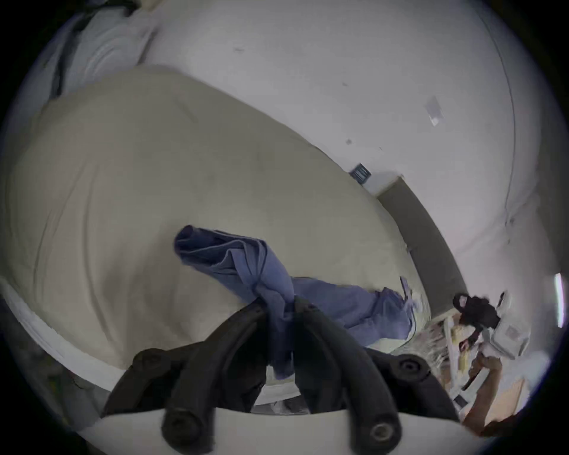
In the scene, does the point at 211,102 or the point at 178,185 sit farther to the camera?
the point at 211,102

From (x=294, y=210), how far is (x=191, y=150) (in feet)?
0.932

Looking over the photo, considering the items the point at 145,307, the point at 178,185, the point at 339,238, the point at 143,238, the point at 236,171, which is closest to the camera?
the point at 145,307

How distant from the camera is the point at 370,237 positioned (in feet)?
2.196

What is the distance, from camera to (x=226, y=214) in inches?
11.14

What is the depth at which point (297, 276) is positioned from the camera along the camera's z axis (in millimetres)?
304

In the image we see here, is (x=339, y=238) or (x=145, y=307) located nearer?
(x=145, y=307)

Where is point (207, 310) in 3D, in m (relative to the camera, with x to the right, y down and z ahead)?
(-0.098, 0.104, 0.182)

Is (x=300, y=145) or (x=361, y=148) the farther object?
(x=361, y=148)

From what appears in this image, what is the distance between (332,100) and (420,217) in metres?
1.010

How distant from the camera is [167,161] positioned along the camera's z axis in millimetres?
253

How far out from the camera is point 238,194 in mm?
327

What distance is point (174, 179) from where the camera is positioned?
0.806 feet

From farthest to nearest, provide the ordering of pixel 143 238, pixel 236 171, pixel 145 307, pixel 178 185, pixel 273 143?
pixel 273 143 > pixel 236 171 > pixel 178 185 > pixel 143 238 > pixel 145 307

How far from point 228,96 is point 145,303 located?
41.56 inches

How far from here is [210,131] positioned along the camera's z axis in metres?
0.395

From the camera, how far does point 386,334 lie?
1.054ft

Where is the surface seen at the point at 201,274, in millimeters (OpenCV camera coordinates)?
(-111, 62, 202)

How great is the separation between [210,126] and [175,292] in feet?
1.507

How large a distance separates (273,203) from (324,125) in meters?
0.931

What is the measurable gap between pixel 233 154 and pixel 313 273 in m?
0.350

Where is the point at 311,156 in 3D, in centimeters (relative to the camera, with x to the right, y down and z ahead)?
(13.6, -37.5, 82.1)

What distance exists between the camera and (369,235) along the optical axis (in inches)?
26.51
